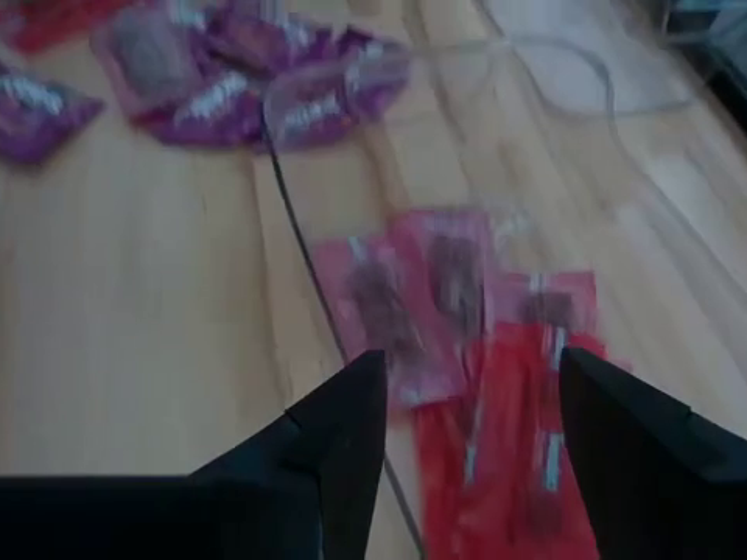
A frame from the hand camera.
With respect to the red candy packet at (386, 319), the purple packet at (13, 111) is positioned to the left in the frame.
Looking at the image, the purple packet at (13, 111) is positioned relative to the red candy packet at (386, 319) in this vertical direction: up.
